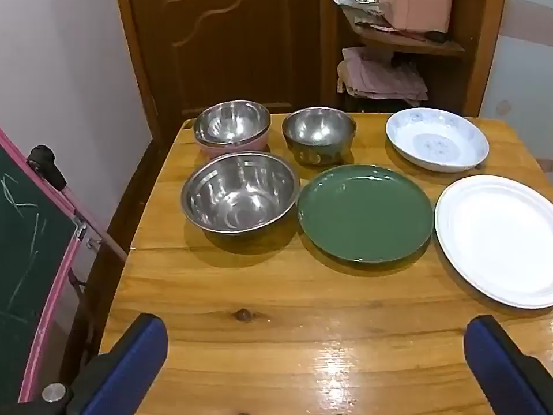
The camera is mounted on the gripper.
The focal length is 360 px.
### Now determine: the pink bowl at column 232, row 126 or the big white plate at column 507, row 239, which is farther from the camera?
The pink bowl.

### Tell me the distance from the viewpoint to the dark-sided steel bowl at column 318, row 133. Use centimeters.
55.0 centimeters.

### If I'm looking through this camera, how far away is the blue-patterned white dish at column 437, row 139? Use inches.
23.1 inches.

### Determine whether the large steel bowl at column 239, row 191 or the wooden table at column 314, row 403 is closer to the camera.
The wooden table.

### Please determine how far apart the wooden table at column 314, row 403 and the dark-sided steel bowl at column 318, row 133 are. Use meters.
0.395 meters.

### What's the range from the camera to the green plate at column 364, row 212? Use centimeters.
46.5 centimeters.

